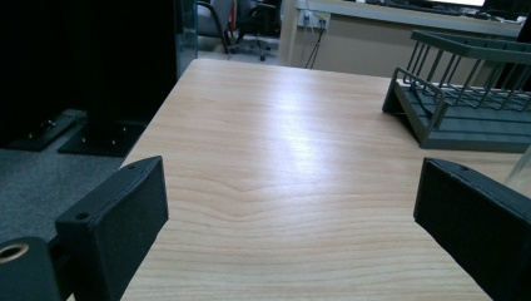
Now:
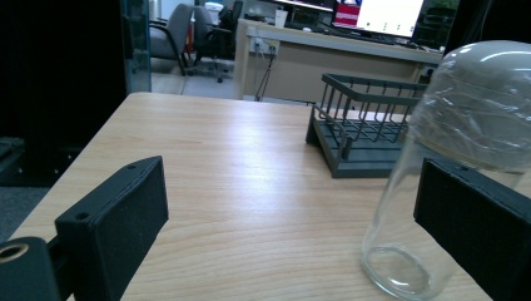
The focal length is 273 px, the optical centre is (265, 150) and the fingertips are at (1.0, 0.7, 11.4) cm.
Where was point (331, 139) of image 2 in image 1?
[418, 107]
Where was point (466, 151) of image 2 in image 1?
out of view
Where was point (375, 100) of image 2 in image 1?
[491, 57]
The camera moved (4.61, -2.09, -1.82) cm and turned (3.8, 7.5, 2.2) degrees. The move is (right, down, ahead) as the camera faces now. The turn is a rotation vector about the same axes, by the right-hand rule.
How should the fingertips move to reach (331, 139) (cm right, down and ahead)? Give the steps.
Same point in image 1: (418, 107)
Lens distortion: small
Corrected for the turn = (418, 107) rotated by (-3.8, -7.5, -2.2) degrees = (372, 123)
Disparity in x = 372 - 331 = 41 px
Pixels from centre = 372 - 265 = 107 px
Depth = (focal length · move right - pixels from centre · move ahead) / disparity = (273 · 4.61 - 107 · (-1.82)) / 41 = (1258.53 - (-194.74)) / 41 = 1453.27 / 41 = 35.4 cm
Right of the camera = (x - centre x) · depth / focal length = (331 - 265) · 35.4 / 273 = 8.6 cm
Down from the camera = (y - centre y) · depth / focal length = (139 - 150) · 35.4 / 273 = -1.4 cm
From the fingertips = (right, down, depth) - fingertips = (8.6, -1.4, 35.4) - (1.0, 0.7, 11.4) = (7.6, -2.1, 24.0) cm
Would the fingertips close on that exact spot? no
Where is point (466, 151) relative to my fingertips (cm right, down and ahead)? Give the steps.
Same point in image 1: out of view, so can't triangulate
Estimated depth ≈ 13.6 cm
Right of the camera = (x - centre x) · depth / focal length = (466 - 265) · 13.6 / 273 = 10.0 cm
Down from the camera = (y - centre y) · depth / focal length = (151 - 150) · 13.6 / 273 = 0.0 cm
From the fingertips = (right, down, depth) - fingertips = (10.0, 0.0, 13.6) - (1.0, 0.7, 11.4) = (9.0, -0.7, 2.2) cm
Would the fingertips close on that exact spot? no
